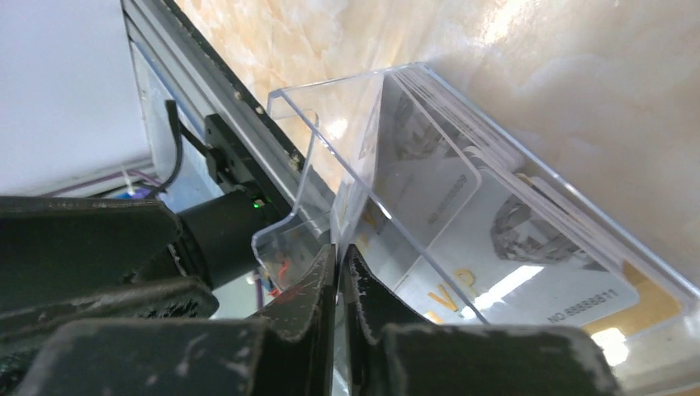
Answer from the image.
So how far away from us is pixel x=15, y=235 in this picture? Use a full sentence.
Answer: Pixel x=15, y=235 appears at a camera distance of 7.9 centimetres.
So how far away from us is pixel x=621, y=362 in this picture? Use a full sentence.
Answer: Pixel x=621, y=362 appears at a camera distance of 10.1 centimetres.
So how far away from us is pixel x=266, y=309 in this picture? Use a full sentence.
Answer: Pixel x=266, y=309 appears at a camera distance of 8.2 centimetres.
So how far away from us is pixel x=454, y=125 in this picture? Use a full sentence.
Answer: Pixel x=454, y=125 appears at a camera distance of 11.7 centimetres.
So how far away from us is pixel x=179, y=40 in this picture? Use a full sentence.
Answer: Pixel x=179, y=40 appears at a camera distance of 32.3 centimetres.
